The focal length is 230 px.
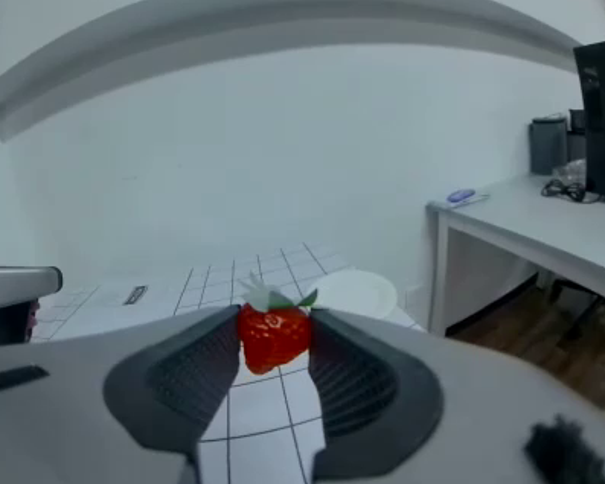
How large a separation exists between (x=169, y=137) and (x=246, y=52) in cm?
34.2

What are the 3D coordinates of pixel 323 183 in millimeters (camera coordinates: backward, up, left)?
(-691, 178, -68)

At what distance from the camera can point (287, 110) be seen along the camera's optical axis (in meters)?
0.590

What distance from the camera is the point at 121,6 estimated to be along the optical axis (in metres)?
0.267

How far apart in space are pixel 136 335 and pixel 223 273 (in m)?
0.504

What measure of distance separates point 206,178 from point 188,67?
1.122 ft

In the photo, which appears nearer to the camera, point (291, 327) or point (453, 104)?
point (291, 327)

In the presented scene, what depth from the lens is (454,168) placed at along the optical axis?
0.772 metres

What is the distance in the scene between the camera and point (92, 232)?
59.7 cm

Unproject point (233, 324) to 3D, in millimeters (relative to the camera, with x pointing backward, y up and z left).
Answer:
(-106, -40, 31)

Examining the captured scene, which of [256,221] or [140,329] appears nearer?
[140,329]

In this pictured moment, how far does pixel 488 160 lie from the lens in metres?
0.797

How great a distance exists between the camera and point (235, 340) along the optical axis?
0.108m

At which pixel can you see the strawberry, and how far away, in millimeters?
(276, 337), 109 millimeters

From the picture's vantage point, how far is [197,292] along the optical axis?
48.3 cm

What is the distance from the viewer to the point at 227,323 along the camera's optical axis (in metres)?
0.102

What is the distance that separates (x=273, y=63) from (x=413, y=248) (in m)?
0.804

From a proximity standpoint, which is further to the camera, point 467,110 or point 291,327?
point 467,110
